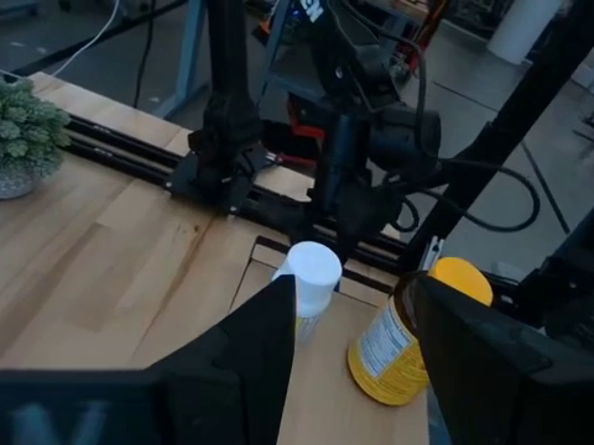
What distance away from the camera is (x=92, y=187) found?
2.060ft

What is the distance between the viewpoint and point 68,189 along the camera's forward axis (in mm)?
609

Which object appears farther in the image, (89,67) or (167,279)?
(89,67)

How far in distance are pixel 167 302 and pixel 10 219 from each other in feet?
0.76

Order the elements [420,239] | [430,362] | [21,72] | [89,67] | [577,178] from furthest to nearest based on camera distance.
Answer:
[577,178] > [89,67] > [21,72] > [420,239] > [430,362]

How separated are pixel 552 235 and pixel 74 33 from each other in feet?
11.88

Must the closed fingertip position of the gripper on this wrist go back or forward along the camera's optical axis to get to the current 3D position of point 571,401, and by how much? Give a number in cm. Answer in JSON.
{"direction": "back", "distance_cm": 6.0}

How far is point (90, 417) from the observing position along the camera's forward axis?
0.116 feet

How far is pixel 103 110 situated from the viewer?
30.46 inches

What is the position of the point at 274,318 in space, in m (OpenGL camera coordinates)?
(-0.004, -0.019, -0.078)

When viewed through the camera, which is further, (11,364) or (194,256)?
(194,256)

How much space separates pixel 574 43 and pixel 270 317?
497mm

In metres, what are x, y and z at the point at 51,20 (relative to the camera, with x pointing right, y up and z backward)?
(-1.647, 1.361, -2.795)

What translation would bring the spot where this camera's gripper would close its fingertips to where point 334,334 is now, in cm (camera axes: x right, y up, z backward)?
(2.0, -8.7, -27.3)

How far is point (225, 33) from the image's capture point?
522mm

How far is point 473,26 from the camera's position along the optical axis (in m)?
5.16

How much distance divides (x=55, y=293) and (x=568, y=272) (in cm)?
74.9

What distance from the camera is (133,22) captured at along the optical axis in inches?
115.20

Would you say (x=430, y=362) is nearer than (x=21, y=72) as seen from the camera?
Yes

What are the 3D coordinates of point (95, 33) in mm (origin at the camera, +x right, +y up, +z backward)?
(-1388, 1308, -2861)

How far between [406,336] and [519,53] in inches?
225.94

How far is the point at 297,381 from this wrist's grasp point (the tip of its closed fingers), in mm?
256

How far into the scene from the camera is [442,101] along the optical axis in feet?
12.83

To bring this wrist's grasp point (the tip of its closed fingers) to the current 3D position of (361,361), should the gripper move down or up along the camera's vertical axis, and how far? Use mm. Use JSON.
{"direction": "down", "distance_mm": 99}

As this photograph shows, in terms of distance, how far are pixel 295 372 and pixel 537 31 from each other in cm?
575.6

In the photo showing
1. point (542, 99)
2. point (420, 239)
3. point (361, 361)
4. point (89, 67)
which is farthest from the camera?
point (89, 67)

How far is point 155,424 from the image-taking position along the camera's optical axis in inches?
1.39
